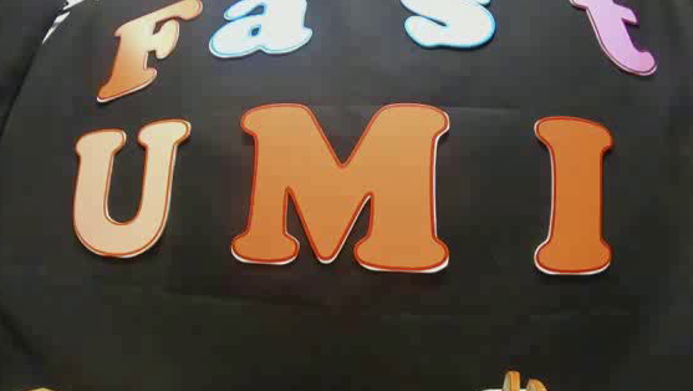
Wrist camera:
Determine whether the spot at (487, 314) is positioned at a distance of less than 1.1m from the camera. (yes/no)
Yes

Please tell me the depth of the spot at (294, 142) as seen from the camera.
0.679m

